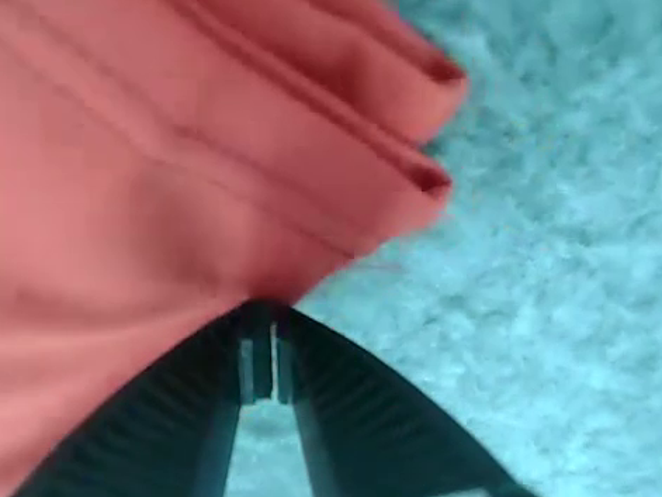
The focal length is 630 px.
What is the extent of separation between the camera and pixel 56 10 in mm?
86

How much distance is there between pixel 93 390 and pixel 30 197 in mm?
47

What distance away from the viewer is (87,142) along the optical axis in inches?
3.92

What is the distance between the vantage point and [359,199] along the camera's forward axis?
0.356 ft

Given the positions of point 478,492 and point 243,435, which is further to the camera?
point 243,435

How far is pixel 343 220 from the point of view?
0.11 meters

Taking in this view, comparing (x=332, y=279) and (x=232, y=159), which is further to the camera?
(x=332, y=279)

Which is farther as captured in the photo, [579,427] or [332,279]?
[579,427]

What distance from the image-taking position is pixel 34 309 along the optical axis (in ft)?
0.39

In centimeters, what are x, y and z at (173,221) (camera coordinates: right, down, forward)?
(-2.8, -0.5, 11.2)

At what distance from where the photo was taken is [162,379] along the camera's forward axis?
107mm

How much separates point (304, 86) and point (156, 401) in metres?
0.06

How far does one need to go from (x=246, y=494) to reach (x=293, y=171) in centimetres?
10.5

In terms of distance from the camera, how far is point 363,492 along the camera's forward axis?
0.282 ft

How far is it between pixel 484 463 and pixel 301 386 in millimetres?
35

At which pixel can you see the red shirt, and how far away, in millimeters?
(69, 158), 101 millimeters

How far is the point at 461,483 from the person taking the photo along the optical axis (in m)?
0.09

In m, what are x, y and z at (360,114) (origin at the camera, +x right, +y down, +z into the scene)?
(0.005, -0.021, 0.100)
